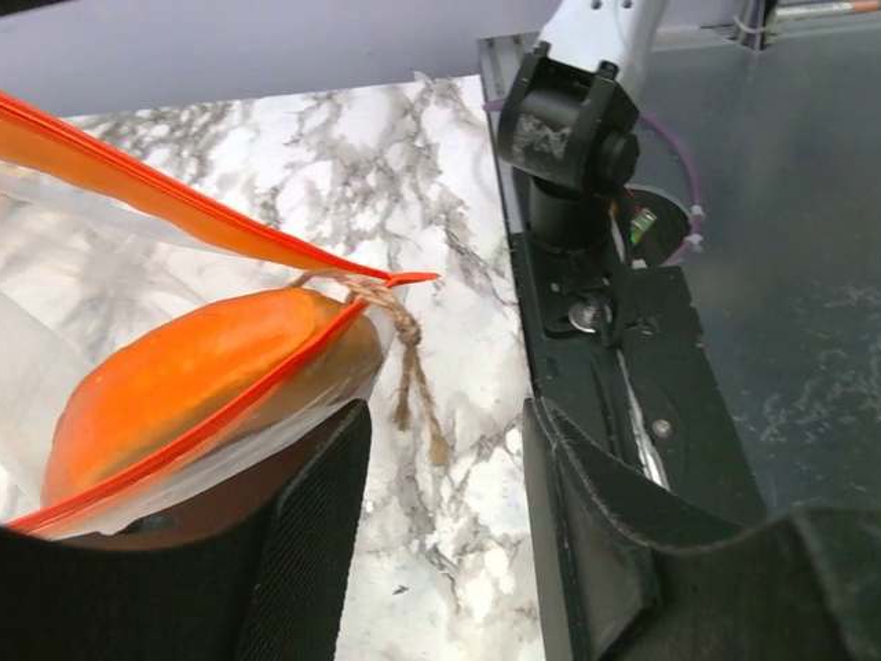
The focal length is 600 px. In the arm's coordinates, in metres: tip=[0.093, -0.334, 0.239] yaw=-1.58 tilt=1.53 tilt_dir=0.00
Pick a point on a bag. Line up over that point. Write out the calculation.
Bag: pixel (131, 382)
Going straight down, the gripper lands at: (489, 618)
Gap right in the picture ~ -0.069 m
Gap up in the picture ~ -0.003 m
Picture right, in the arm's axes = (cos(yaw), sin(yaw)) = (cos(-1.58), sin(-1.58)) = (-0.009, -1.000)
Picture up, in the arm's axes = (-sin(yaw), cos(yaw)) = (1.000, -0.009)
Move = gap right * picture right + gap up * picture up = -0.069 * (-0.009, -1.000) + (-0.003) * (1.000, -0.009) = (-0.002, 0.069) m
Goal = tip + move = (0.093, -0.334) + (-0.002, 0.069) = (0.091, -0.265) m
Distance to move = sqrt((-0.002)**2 + 0.069**2) = 0.069 m
Lined up already (within 0.02 m)? 0.069 >= 0.02, so no
